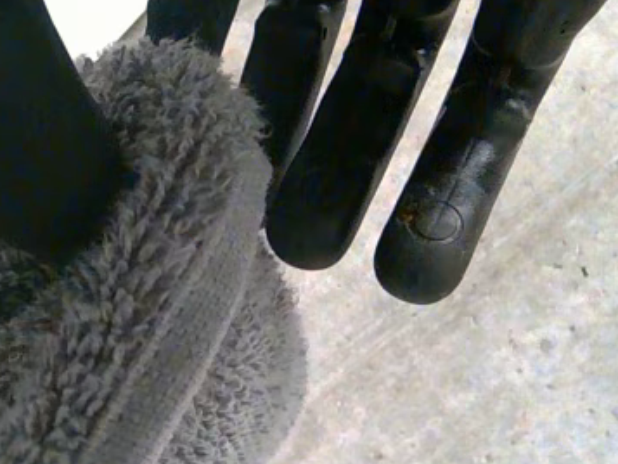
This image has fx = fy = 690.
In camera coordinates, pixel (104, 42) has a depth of 0.97 meters.
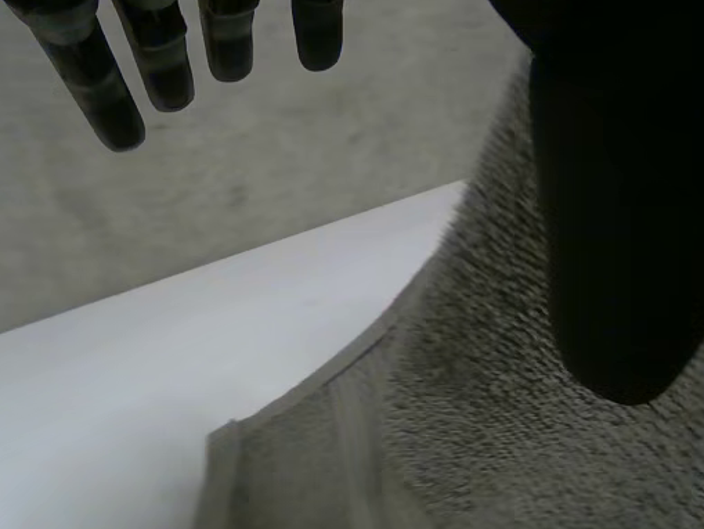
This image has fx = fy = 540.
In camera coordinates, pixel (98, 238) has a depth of 0.58 meters.
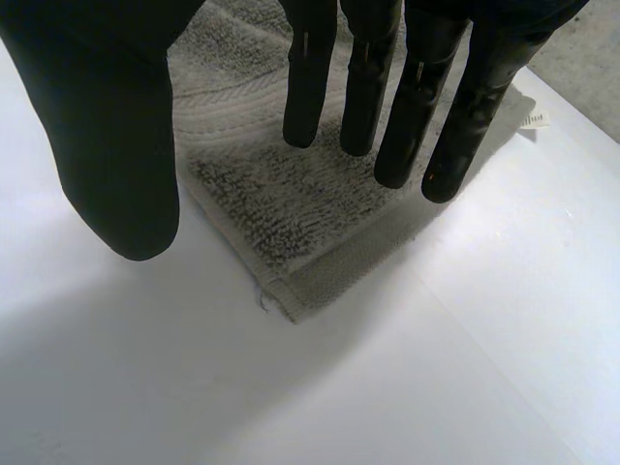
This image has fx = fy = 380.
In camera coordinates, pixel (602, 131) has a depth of 0.53 meters.
